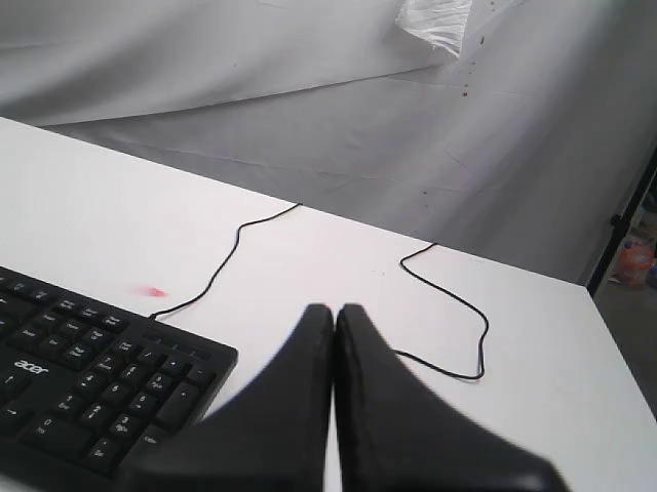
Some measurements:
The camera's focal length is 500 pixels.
Measured from the camera, the keyboard at pixel column 92, row 379 is 33 cm away.
The actual distance between the keyboard at pixel column 92, row 379 and the spot at column 484, row 349 is close to 35 cm.
From the viewpoint, the spot at column 280, row 100 is farther than the spot at column 484, row 349 by approximately 69 cm.
The 3D distance between the spot at column 330, row 256 and the spot at column 288, row 371 comes to 52 cm.
The spot at column 552, row 211 and the spot at column 272, row 94 sit about 72 cm from each other.
From the viewpoint of this photo, the spot at column 552, row 211 is 120 cm away.
The spot at column 280, row 100 and the spot at column 588, row 376 are 90 cm apart.
The additional distance from the camera to the spot at column 330, row 256, beyond the spot at column 588, row 376, is 10 cm.
